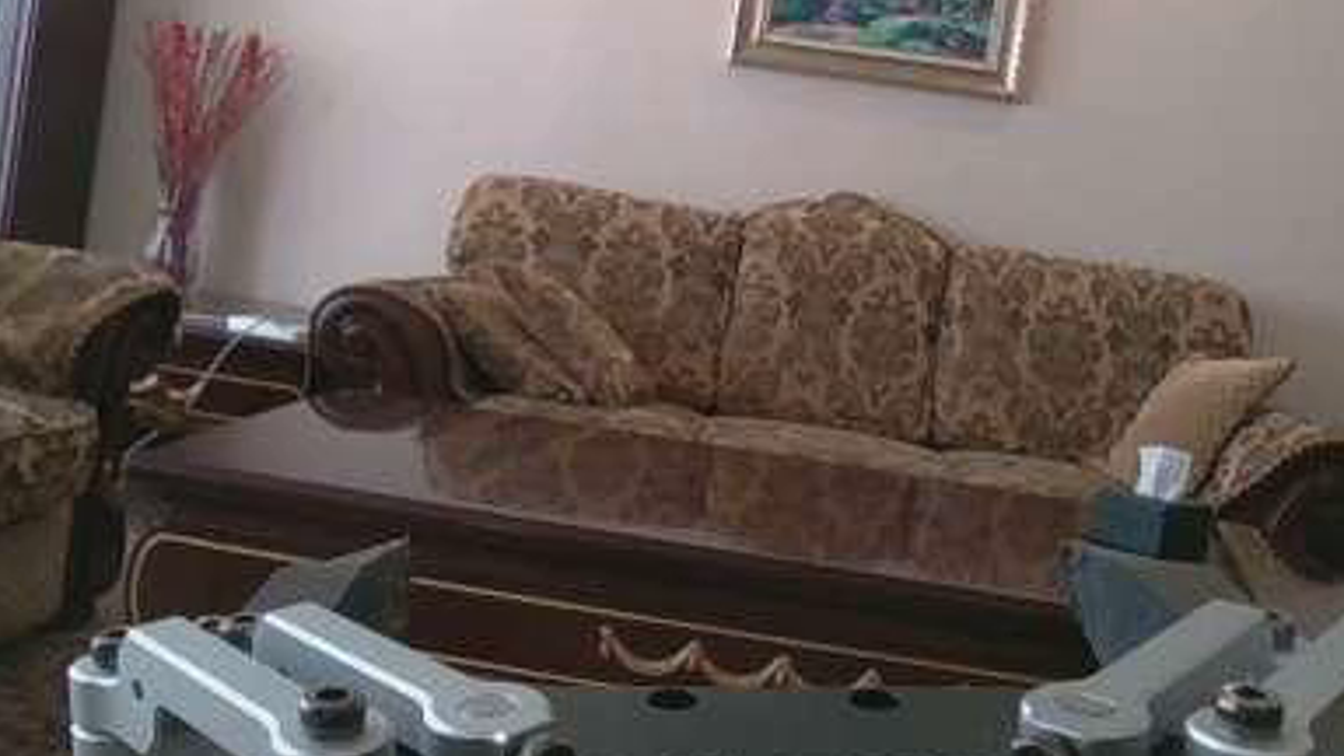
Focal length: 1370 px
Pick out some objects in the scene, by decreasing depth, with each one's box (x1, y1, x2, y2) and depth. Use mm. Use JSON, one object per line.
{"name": "patterned cushion", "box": [448, 175, 738, 410], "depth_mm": 3526}
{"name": "patterned cushion", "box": [718, 192, 952, 441], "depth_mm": 3493}
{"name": "patterned cushion", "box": [931, 245, 1250, 462], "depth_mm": 3405}
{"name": "patterned cushion", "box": [472, 262, 651, 406], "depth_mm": 3103}
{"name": "patterned cushion", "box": [1106, 357, 1295, 490], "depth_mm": 3047}
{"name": "black tissue box", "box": [1085, 486, 1214, 560], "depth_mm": 1989}

